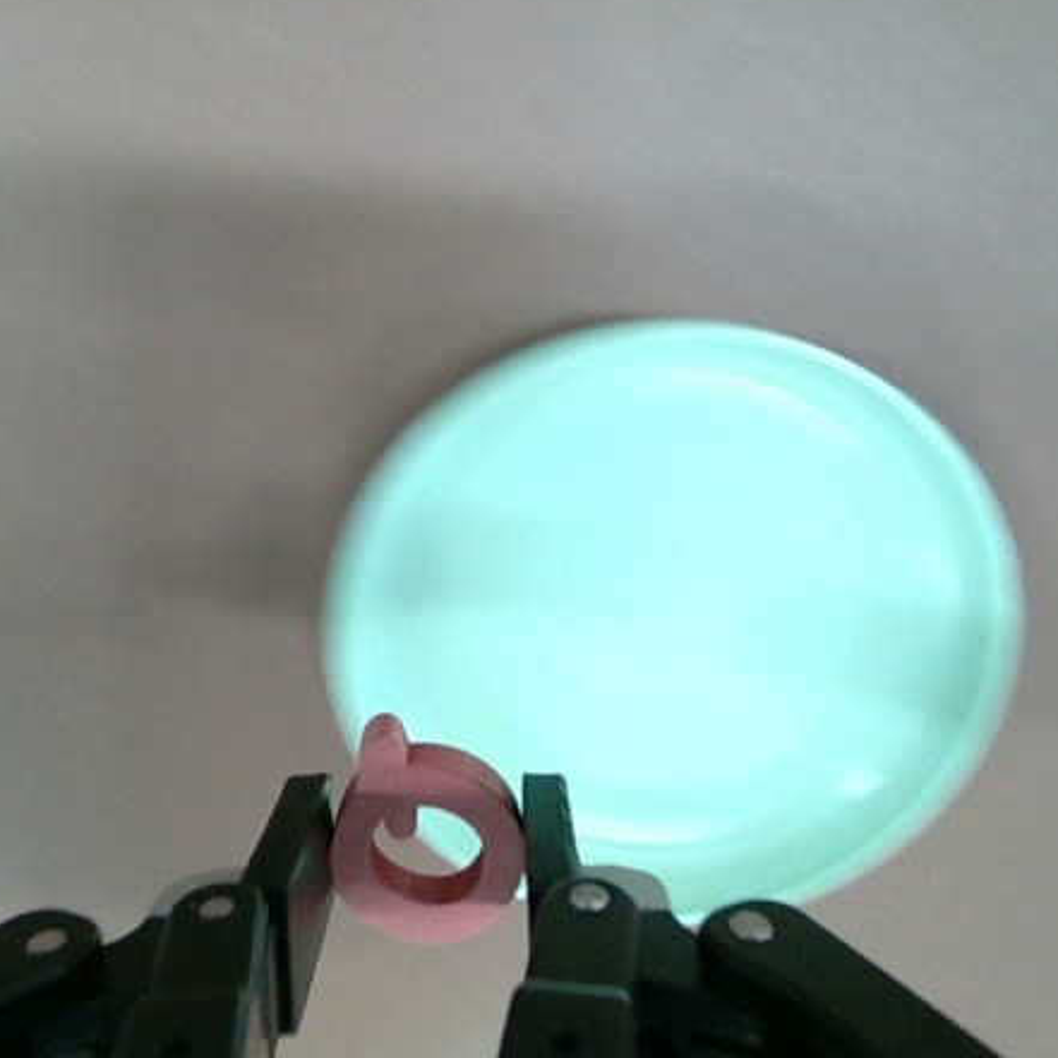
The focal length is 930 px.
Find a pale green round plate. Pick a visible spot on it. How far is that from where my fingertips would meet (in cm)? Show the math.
Where the fingertips would meet: pixel (424, 824), depth: about 16.4 cm
Pale green round plate: pixel (680, 567), depth: about 28.9 cm
Forward = object depth - fingertip depth = 28.9 - 16.4 = 12.5 cm
Right of the fingertips: about 7.1 cm
Down from the fingertips: about -3.4 cm
Total distance = sqrt(forward^2 + right^2 + down^2) = sqrt(12.5^2 + 7.1^2 + (-3.4)^2) = 14.8 cm
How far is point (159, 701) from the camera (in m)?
0.315
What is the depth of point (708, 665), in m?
0.299
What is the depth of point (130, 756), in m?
0.323
